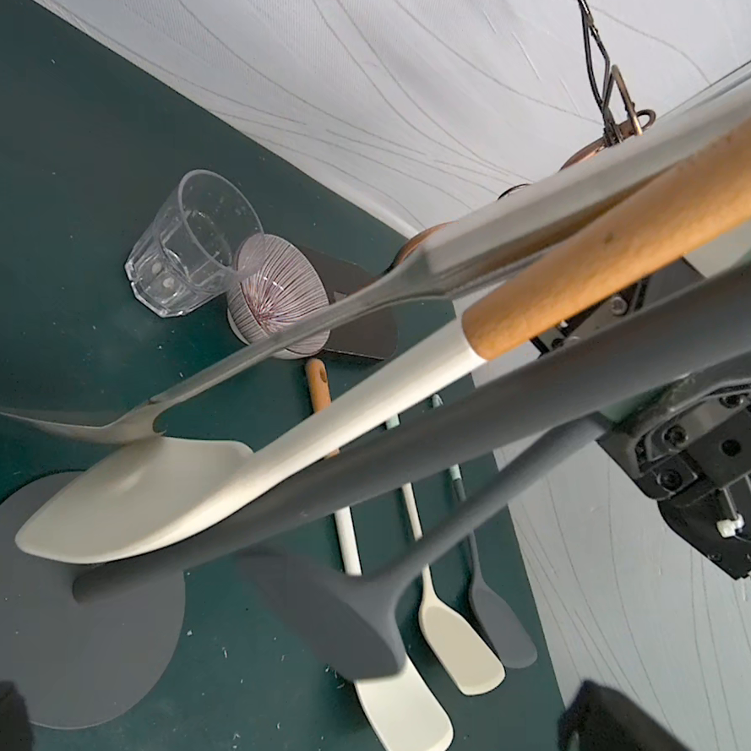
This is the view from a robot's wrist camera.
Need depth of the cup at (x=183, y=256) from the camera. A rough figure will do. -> Roughly 41 centimetres from the viewpoint.
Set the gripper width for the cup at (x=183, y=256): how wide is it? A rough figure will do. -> Best guess: 7 centimetres.
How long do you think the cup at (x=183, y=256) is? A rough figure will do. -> It comes to about 11 centimetres.
